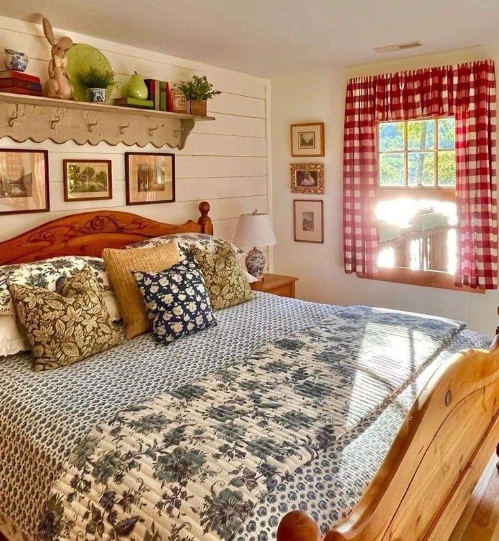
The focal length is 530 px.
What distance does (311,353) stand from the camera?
2.14 m

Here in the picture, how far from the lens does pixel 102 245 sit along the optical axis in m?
3.08

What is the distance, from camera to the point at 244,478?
131 centimetres

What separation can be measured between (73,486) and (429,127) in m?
3.26

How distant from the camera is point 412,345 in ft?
7.11

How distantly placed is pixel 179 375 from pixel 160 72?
2276mm

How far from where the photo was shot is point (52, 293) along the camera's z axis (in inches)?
88.3

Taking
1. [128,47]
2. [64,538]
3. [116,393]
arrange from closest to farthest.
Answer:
[64,538] → [116,393] → [128,47]

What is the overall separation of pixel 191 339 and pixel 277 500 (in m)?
1.19

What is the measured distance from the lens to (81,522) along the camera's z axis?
54.1 inches

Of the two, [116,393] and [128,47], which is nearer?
[116,393]

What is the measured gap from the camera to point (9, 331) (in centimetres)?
219

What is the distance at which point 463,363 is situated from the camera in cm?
133

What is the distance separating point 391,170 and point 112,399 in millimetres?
2887

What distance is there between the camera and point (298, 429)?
1.54 m

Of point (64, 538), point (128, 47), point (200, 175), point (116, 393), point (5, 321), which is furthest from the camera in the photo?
point (200, 175)

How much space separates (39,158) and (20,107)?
27 cm

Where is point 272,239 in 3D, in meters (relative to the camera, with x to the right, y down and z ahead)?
(0.17, -0.22, 3.86)

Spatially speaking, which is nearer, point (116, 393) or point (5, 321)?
point (116, 393)

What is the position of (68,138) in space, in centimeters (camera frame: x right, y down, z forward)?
(-101, -73, 295)

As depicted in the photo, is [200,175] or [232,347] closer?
[232,347]

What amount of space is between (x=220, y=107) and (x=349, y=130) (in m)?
0.97

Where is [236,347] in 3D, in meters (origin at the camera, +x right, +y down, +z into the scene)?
(-0.06, 0.33, 2.28)
